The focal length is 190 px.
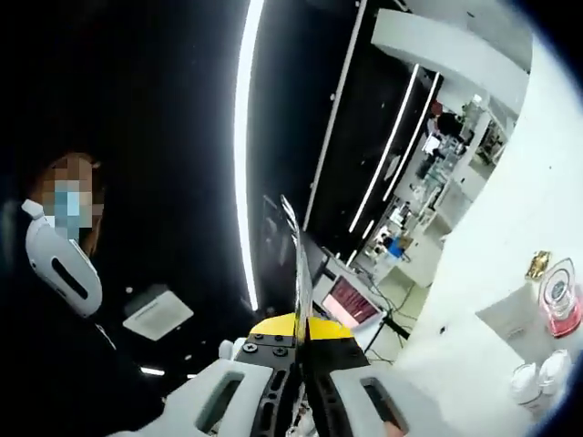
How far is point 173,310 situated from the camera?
214.5 centimetres

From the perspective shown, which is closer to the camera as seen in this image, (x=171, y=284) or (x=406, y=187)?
(x=171, y=284)

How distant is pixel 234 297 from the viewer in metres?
3.57

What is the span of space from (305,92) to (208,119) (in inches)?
53.66

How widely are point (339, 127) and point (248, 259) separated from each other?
2729mm

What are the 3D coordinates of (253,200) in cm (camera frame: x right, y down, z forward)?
(-72.8, -39.0, 273.9)

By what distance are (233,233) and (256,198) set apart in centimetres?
61.9

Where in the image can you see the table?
(557, 182)

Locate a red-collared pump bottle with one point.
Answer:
[560, 301]

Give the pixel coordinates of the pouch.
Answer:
[299,264]

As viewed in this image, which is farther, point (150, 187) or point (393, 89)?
point (393, 89)

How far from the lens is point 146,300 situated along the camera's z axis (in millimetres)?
1730

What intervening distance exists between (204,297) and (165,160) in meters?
2.46

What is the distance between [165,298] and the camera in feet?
6.30

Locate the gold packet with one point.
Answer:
[539,264]

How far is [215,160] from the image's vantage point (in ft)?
6.26

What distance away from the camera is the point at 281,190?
302.9 cm

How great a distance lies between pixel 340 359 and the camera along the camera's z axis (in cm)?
7.0

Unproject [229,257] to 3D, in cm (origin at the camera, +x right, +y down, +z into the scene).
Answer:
(-119.5, 48.2, 290.9)

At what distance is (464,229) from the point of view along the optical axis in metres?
0.72
